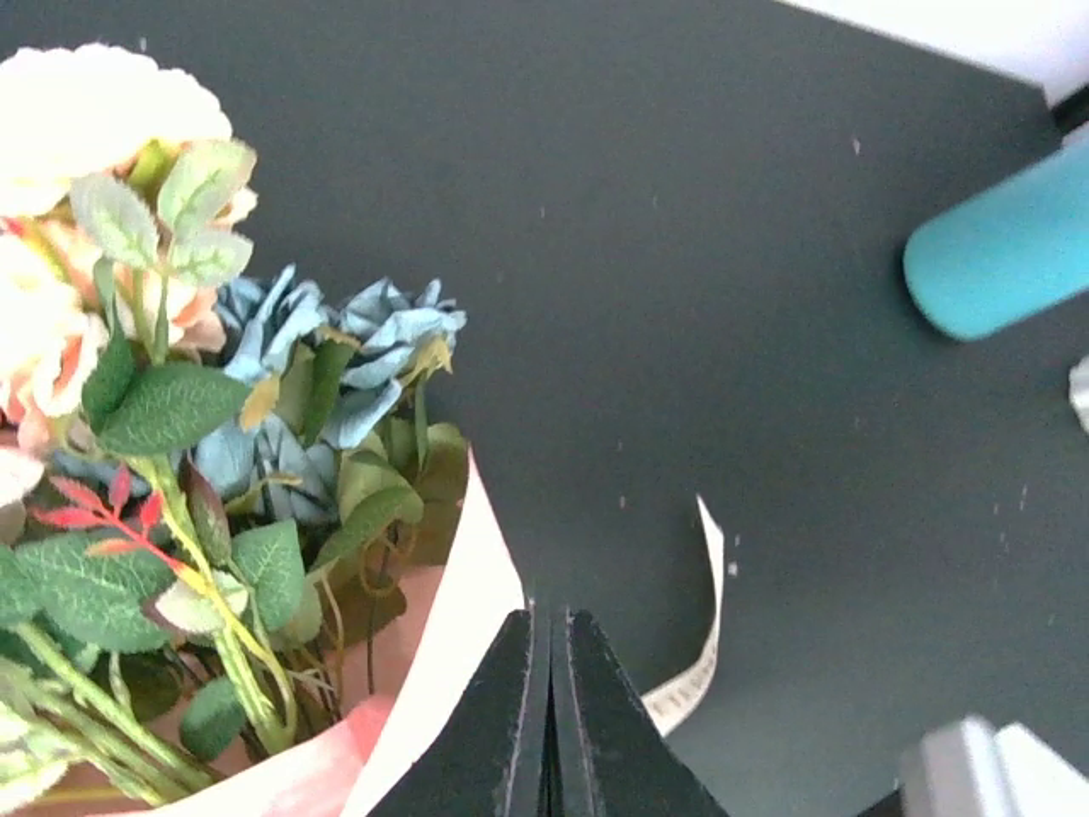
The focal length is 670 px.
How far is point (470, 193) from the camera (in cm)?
40.0
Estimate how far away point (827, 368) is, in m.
0.466
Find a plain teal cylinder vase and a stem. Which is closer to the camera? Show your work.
Plain teal cylinder vase: at (1004, 256), depth ≈ 45.3 cm
Stem: at (198, 778), depth ≈ 21.4 cm
Compare the depths: 21.4 < 45.3
Answer: stem
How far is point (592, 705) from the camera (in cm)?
6.3
